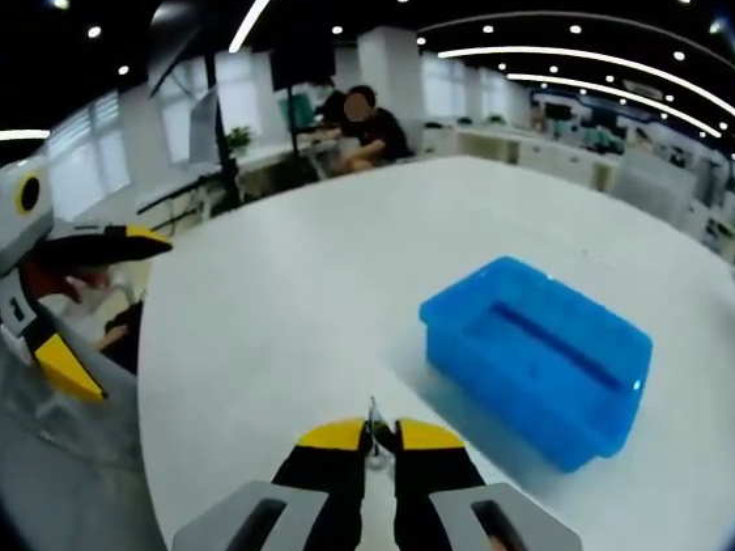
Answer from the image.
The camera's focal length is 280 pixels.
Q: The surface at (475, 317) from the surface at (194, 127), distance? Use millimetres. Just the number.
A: 977
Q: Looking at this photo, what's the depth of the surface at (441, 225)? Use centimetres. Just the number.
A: 44.3
